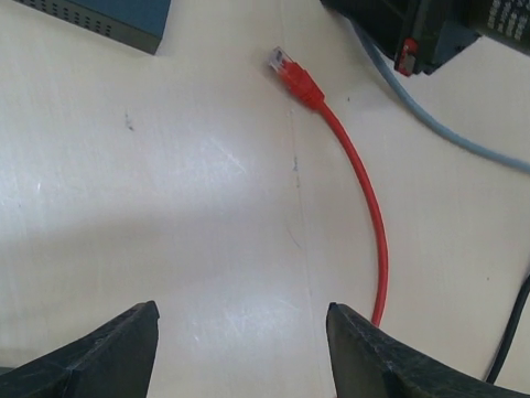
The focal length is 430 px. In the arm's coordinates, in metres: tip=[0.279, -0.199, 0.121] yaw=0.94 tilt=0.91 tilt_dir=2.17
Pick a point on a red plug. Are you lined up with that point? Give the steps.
Red plug: at (295, 78)
Where the gripper would land, going straight down: (176, 284)
Gap right in the picture ~ 0.068 m
Gap up in the picture ~ 0.119 m
Picture right, in the arm's axes = (cos(yaw), sin(yaw)) = (cos(0.94), sin(0.94)) = (0.590, 0.808)
Picture up, in the arm's axes = (-sin(yaw), cos(yaw)) = (-0.808, 0.590)
Move = gap right * picture right + gap up * picture up = 0.068 * (0.590, 0.808) + 0.119 * (-0.808, 0.590) = (-0.056, 0.125) m
New position = tip + move = (0.279, -0.199) + (-0.056, 0.125) = (0.223, -0.074) m
Length of the move = sqrt((-0.056)**2 + 0.125**2) = 0.137 m
Lined up (within 0.02 m)? 0.137 >= 0.02, so no
